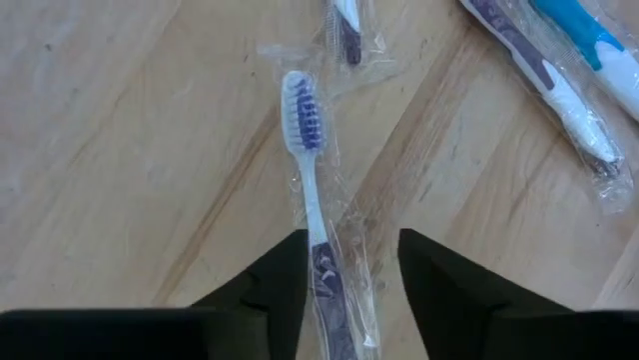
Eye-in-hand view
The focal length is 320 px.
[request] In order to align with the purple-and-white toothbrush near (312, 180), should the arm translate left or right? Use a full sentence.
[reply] Relative to the end effector, the purple-and-white toothbrush near (312, 180) falls on the left.
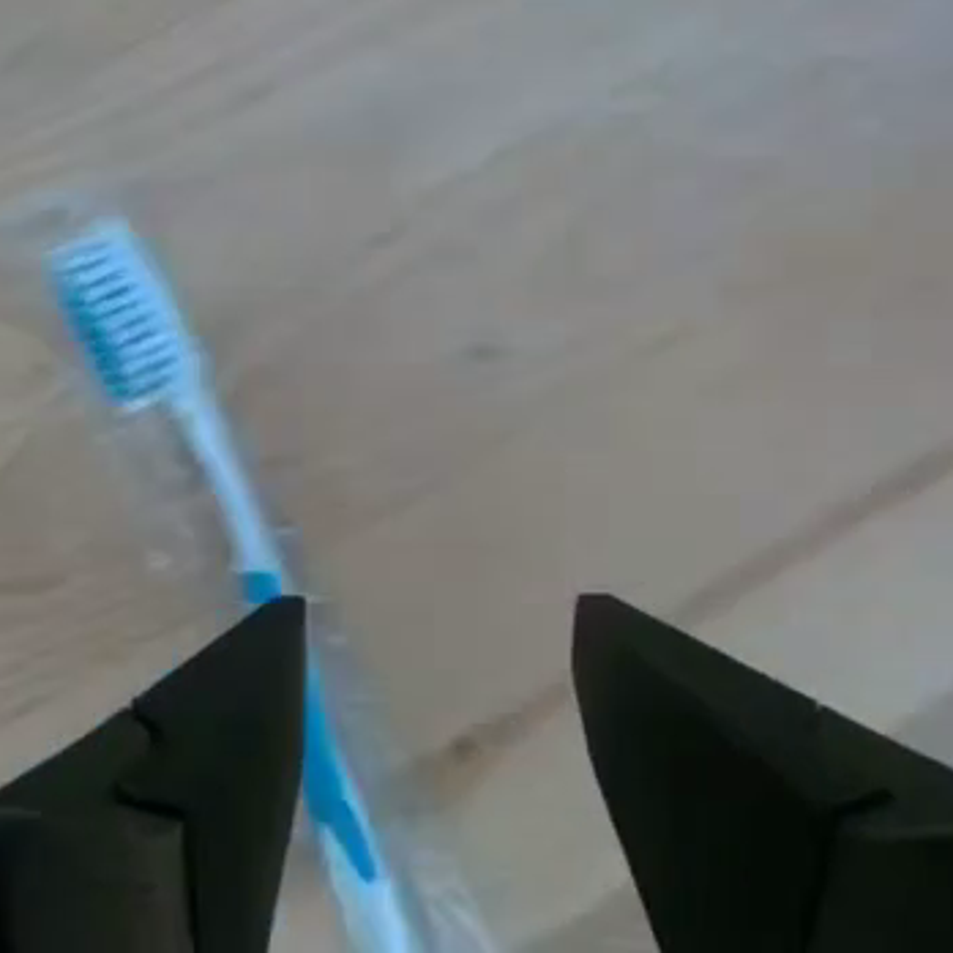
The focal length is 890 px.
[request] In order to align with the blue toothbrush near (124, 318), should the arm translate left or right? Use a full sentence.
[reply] Relative to the end effector, the blue toothbrush near (124, 318) falls on the left.
